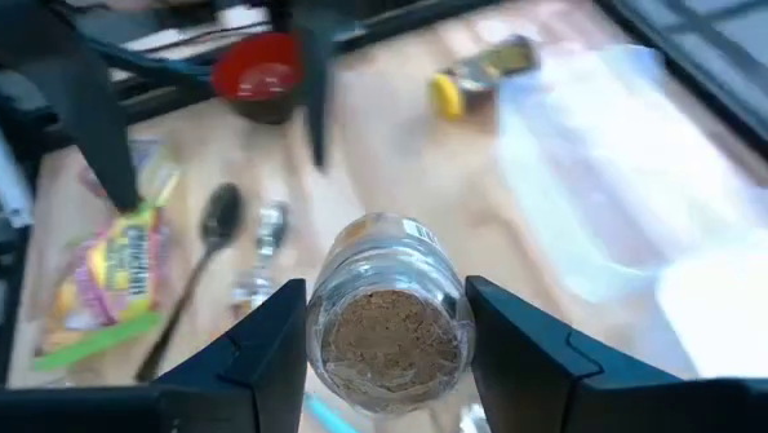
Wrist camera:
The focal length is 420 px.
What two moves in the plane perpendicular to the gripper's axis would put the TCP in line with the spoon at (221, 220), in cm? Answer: left 14.3, then down 8.3
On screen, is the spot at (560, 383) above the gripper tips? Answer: no
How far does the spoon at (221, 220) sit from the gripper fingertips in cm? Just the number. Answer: 34.7
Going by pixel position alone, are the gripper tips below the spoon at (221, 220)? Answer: yes
